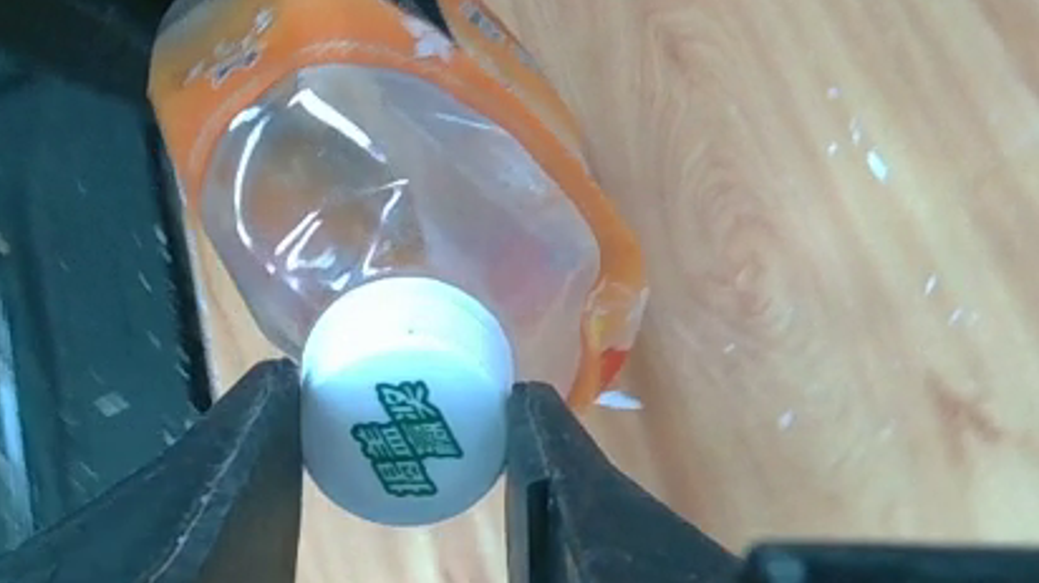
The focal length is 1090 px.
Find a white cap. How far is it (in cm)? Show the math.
Position in the image: (409, 347)
Edges: (403, 524), (411, 279)
Size in pixels = sqrt((411 - 403)^2 + (524 - 279)^2) = 245 px
Actual size: about 3.3 cm
Distance = focal length * actual size / size in pixels = 1090 * 3.3 / 245 = 14.7 cm
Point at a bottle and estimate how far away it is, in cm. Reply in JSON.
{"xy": [417, 233], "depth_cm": 16.9}
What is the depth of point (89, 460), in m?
0.345
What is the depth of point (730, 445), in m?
0.294
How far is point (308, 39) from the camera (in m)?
0.180
